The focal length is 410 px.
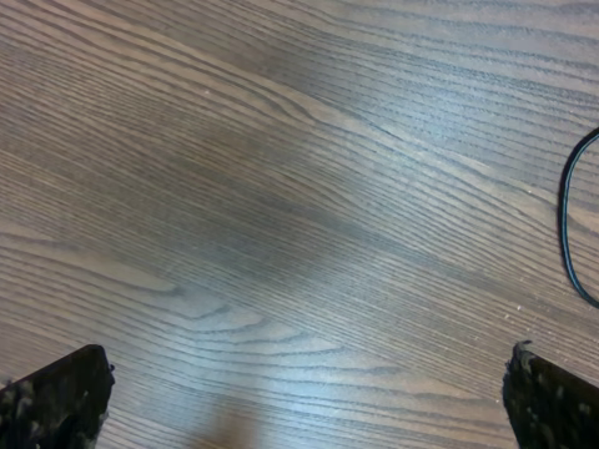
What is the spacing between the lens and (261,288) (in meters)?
0.301

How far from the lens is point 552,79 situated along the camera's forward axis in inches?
10.25

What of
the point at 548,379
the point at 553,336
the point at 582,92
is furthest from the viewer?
the point at 553,336

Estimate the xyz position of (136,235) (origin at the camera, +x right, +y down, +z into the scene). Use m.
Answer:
(-0.117, 0.008, 0.296)

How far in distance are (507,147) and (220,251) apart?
8.39 inches

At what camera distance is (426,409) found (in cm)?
31.9

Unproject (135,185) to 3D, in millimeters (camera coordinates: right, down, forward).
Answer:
(-115, -28, 288)

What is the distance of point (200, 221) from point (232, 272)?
0.144 feet

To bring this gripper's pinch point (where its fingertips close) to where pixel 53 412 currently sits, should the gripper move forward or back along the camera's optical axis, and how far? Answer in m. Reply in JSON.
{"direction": "back", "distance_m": 0.018}

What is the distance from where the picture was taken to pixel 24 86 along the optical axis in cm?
27.6

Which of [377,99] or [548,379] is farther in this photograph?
[377,99]

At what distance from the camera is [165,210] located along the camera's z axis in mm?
291

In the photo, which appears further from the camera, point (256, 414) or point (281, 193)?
point (256, 414)

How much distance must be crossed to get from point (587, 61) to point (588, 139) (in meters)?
0.050

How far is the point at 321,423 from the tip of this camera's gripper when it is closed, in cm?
26.4

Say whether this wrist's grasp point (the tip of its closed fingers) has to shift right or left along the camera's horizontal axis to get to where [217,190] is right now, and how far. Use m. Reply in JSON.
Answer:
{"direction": "left", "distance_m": 0.059}

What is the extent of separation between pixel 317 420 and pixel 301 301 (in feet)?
0.344

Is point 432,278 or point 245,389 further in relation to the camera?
point 245,389

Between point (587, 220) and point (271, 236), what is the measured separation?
225 mm

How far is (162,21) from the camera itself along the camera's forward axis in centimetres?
26.3

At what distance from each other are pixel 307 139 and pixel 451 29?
0.116 m

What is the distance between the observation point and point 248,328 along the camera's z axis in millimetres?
309

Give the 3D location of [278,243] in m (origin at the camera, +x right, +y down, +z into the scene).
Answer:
(-0.015, 0.014, 0.293)

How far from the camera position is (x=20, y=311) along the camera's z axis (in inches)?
12.36

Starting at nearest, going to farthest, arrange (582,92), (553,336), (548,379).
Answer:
1. (548,379)
2. (582,92)
3. (553,336)

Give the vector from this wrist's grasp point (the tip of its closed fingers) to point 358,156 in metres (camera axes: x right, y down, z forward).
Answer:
(0.039, -0.080, 0.182)

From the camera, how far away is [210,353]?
31.6 centimetres
